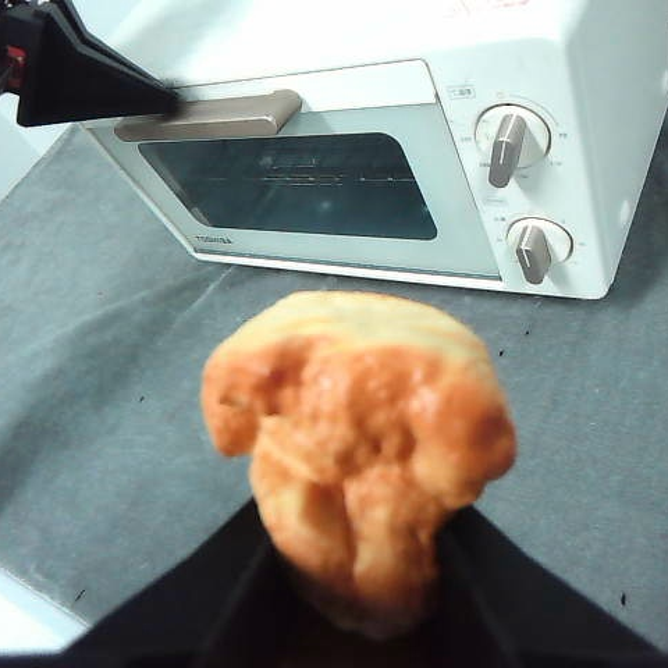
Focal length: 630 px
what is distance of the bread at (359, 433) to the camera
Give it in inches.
3.3 in.
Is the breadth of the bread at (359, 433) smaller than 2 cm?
No.
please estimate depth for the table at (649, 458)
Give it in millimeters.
340 mm.
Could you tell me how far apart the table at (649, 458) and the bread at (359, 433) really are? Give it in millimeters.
307 mm.
